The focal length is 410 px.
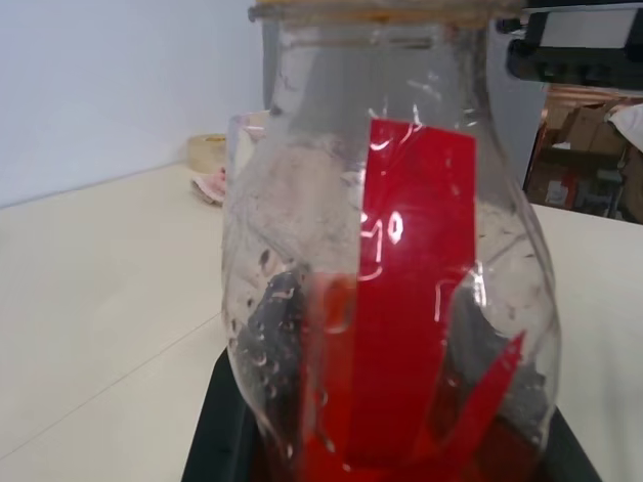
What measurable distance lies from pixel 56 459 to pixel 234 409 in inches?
8.74

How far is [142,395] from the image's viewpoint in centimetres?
26.0

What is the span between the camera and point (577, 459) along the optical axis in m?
0.067

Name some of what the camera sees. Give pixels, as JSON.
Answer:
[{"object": "drink", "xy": [406, 465]}]

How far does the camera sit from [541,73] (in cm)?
14.1

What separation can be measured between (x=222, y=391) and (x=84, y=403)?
241 millimetres

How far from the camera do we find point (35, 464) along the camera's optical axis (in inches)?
8.52

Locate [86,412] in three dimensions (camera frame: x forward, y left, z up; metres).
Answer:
(0.246, 0.145, -0.106)

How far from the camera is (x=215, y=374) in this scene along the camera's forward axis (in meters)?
0.071

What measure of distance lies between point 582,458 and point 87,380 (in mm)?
292

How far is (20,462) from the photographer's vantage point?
0.710 feet

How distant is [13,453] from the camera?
0.723 feet

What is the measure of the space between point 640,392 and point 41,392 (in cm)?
40.4

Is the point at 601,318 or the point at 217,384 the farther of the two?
the point at 601,318

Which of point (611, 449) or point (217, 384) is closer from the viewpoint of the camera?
point (217, 384)

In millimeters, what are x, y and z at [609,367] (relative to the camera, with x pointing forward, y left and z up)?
(296, -214, -95)

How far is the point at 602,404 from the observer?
26.6cm

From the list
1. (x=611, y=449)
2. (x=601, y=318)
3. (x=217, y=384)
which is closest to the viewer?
(x=217, y=384)
